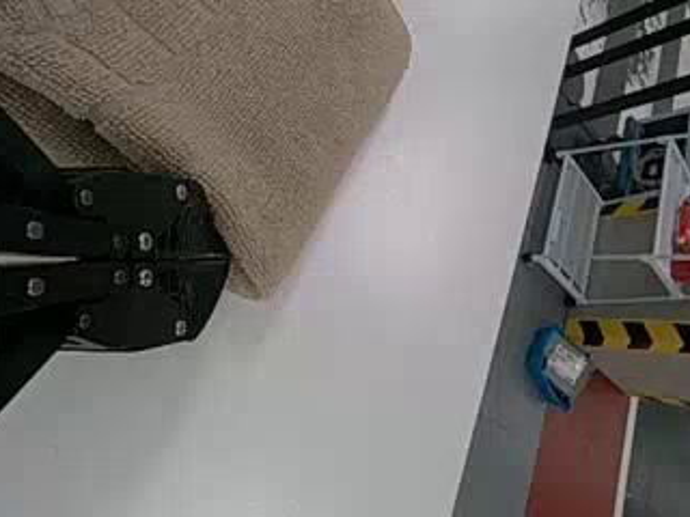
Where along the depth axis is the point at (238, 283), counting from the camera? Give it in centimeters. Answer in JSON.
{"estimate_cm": 22.8}
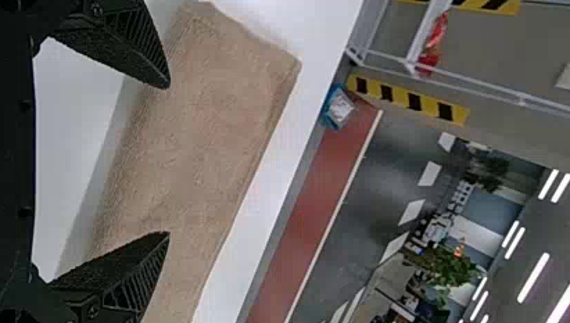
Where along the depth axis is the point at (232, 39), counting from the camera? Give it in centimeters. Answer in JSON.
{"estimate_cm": 26.3}
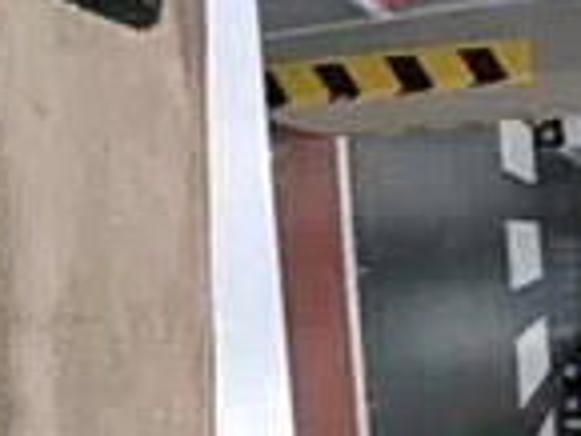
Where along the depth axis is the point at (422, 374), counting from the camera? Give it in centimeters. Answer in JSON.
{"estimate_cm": 409.4}
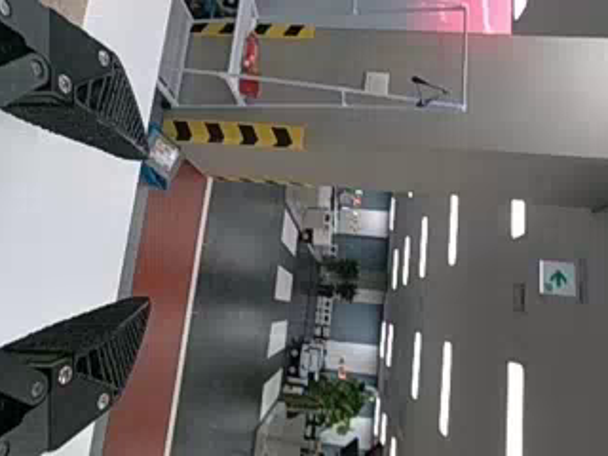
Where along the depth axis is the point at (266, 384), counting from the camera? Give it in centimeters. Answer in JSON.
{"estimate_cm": 669.0}
